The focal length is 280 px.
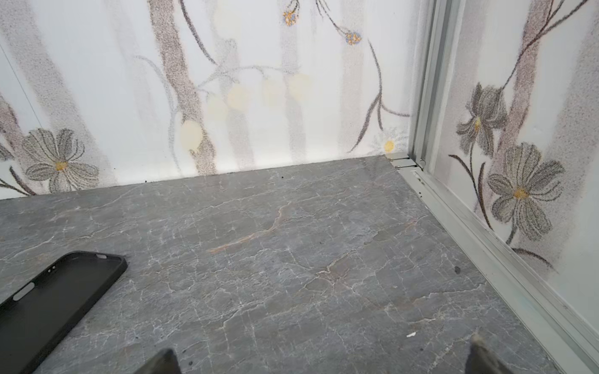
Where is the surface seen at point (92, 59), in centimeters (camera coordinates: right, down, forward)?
(-28.8, -16.6, 43.3)

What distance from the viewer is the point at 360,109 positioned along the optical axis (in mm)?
503

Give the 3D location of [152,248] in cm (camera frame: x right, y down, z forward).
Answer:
(-16.3, 6.6, 33.4)

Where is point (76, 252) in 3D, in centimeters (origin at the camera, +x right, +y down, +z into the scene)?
(-24.1, 6.8, 32.9)

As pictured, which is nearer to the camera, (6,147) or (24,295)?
(24,295)

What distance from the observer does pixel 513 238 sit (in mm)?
341

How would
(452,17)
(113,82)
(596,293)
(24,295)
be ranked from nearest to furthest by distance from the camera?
(596,293)
(24,295)
(452,17)
(113,82)

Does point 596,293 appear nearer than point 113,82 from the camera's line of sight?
Yes

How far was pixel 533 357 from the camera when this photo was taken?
19.6cm

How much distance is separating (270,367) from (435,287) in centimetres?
16.0

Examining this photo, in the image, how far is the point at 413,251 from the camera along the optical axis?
0.30 m

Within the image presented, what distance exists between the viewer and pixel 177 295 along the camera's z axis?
0.906 ft

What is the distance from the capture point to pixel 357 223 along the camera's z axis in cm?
34.3

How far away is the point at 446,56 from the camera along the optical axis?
43.5cm

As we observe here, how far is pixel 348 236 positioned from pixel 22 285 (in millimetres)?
336

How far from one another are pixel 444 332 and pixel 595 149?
0.21m

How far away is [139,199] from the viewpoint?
0.42 meters

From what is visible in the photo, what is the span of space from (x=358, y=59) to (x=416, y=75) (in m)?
0.11

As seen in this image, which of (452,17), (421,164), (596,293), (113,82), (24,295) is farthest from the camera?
(421,164)

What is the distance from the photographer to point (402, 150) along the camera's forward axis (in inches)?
21.35

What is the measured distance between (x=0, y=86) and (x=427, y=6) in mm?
619

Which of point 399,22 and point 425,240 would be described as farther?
point 399,22

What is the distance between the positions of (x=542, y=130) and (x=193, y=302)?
389 mm
